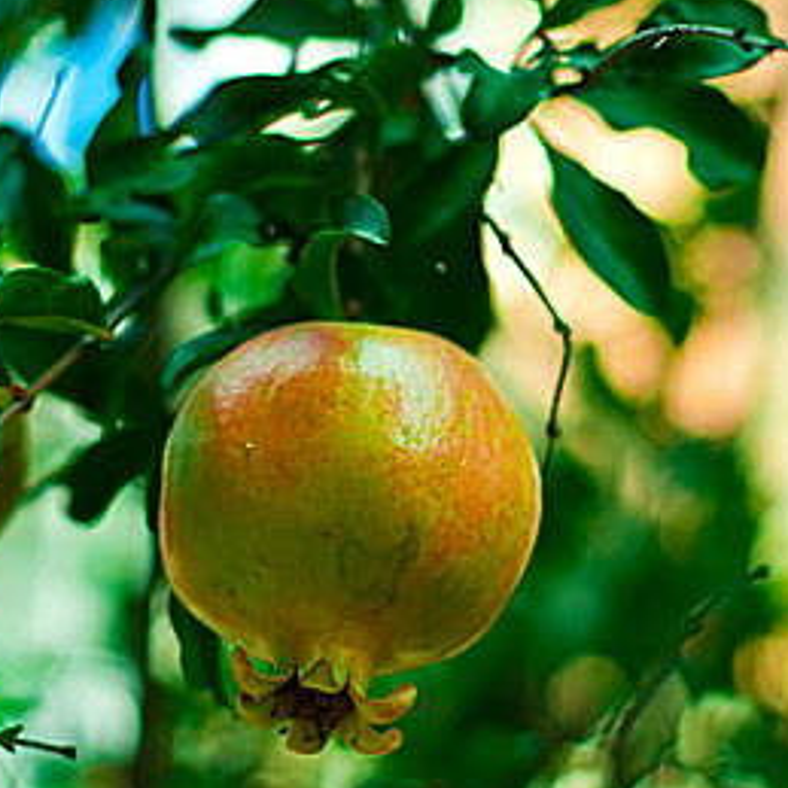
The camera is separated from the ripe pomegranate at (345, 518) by 18.9 in.
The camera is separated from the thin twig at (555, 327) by 22.3 in.
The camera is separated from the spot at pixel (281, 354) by 19.7 in.
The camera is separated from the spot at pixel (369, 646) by 19.9 in.
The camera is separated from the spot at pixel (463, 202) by 21.8 in.
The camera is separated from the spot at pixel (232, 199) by 21.9 in.
